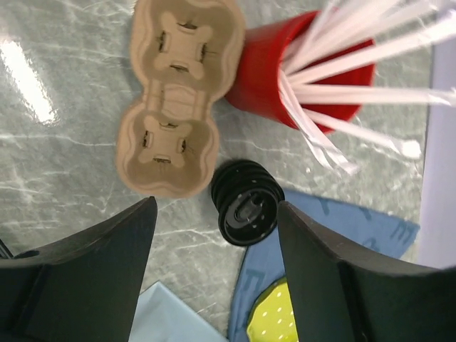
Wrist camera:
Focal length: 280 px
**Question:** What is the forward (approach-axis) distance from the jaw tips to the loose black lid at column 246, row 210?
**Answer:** about 11.8 cm

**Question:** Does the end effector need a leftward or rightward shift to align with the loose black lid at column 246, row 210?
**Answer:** right

